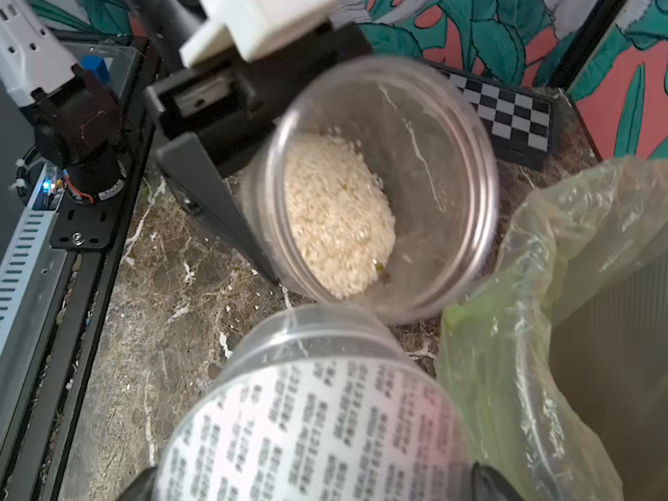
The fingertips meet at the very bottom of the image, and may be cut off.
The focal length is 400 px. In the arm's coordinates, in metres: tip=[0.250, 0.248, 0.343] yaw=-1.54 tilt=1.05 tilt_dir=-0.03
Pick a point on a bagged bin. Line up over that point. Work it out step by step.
Bagged bin: at (667, 355)
Going straight down, the gripper lands at: (315, 486)
Offset right in the picture ≈ 0.292 m
Offset up in the picture ≈ 0.105 m
Picture right, in the arm's axes = (cos(yaw), sin(yaw)) = (cos(-1.54), sin(-1.54)) = (0.031, -1.000)
Picture up, in the arm's axes = (-sin(yaw), cos(yaw)) = (1.000, 0.031)
Move = offset right × picture right + offset up × picture up = 0.292 × (0.031, -1.000) + 0.105 × (1.000, 0.031) = (0.114, -0.289) m
New position = tip + move = (0.250, 0.248) + (0.114, -0.289) = (0.364, -0.041) m
Length of the move = √(0.114² + (-0.289)²) = 0.311 m
Already lined up (within 0.02 m)? 0.311 ≥ 0.02, so no
